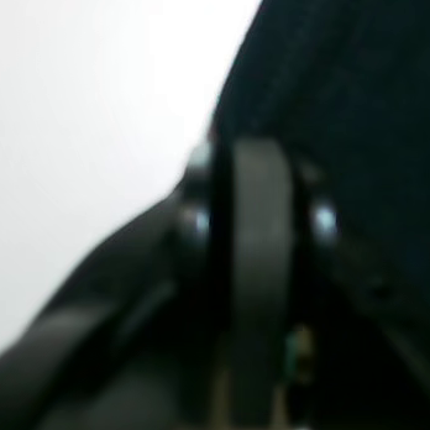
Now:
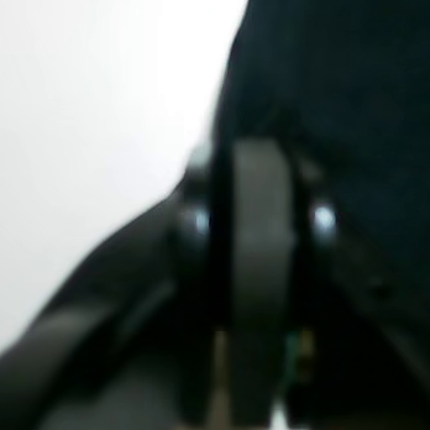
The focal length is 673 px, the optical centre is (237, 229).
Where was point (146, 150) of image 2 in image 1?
[176, 133]
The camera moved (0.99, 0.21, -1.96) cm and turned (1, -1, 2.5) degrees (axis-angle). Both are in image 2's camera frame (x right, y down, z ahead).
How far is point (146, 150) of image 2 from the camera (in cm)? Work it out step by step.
In image 1: (176, 133)
Lens distortion: small
With the camera's turn undone = (176, 133) rotated by (-1, 1, -2.5) degrees = (184, 148)
Parallax in x = 184 - 146 = 38 px
Pixels from centre = 184 - 237 = -53 px
Depth = (focal length · move right - pixels from centre · move ahead) / parallax = (673 · 0.99 - (-53) · (-1.96)) / 38 = (666.27 - 103.88) / 38 = 562.39 / 38 = 14.8 cm
